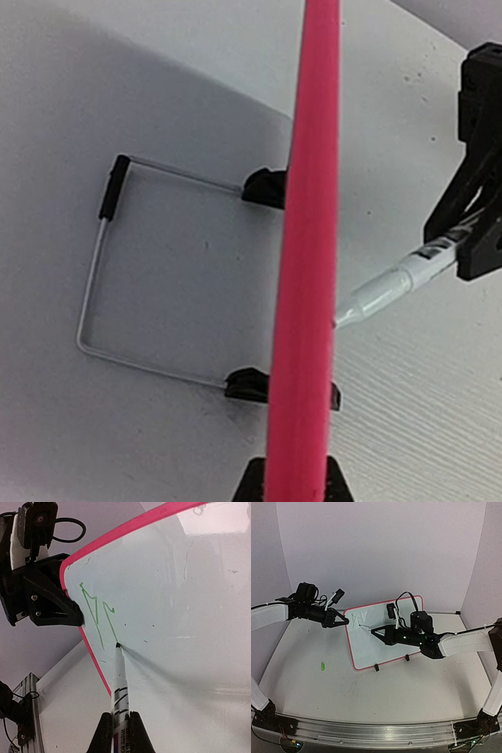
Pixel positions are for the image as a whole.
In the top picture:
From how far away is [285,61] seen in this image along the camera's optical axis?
523 mm

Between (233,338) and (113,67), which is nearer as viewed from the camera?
(233,338)

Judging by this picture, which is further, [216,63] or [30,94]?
[216,63]

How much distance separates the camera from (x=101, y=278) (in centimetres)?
35.2

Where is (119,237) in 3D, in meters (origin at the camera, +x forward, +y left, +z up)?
(0.372, 0.094, 0.009)

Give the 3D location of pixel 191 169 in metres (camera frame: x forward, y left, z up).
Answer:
(0.419, 0.048, 0.064)

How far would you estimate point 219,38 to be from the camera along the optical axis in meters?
0.514

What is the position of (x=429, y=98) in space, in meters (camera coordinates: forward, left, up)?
(0.566, -0.203, 0.172)

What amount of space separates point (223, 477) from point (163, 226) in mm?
181

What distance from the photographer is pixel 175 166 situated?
41.7cm

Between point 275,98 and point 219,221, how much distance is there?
15.6 centimetres

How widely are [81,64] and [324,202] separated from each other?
1.438ft

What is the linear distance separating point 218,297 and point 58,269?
11.2cm

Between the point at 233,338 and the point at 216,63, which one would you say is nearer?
the point at 233,338

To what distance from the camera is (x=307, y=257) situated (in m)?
0.062

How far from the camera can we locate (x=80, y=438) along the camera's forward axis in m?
0.297

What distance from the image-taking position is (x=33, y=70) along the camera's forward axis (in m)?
0.423

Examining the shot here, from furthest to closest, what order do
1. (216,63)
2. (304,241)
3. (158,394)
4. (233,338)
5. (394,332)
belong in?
(216,63), (394,332), (233,338), (158,394), (304,241)

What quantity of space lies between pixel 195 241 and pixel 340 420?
0.162 m

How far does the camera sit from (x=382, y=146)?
499 mm

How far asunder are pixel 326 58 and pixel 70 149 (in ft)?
1.161

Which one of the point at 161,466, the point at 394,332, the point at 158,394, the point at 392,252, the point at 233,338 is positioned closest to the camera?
the point at 161,466

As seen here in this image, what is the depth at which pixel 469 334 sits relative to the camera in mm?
416
